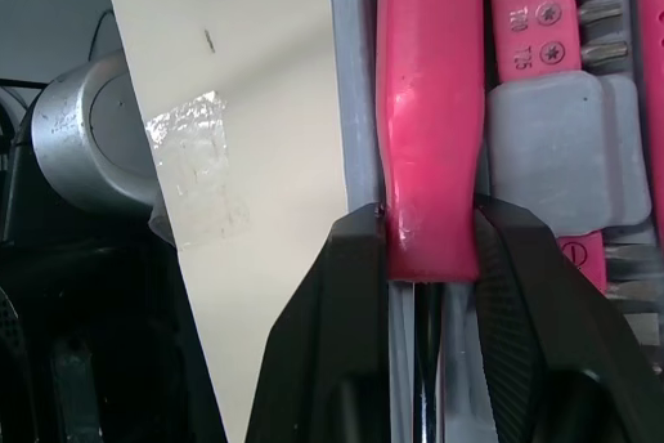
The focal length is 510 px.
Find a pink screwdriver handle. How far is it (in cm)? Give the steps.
Location: (431, 37)
Edges: (377, 69), (483, 69)
Size in the image = 483 - 377 = 106 px
Actual size ~ 1.9 cm
Depth = focal length * actual size / size in the image = 510 * 1.9 / 106 = 9.1 cm
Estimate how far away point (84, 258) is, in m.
0.24
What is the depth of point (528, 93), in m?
0.10
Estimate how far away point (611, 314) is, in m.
0.06
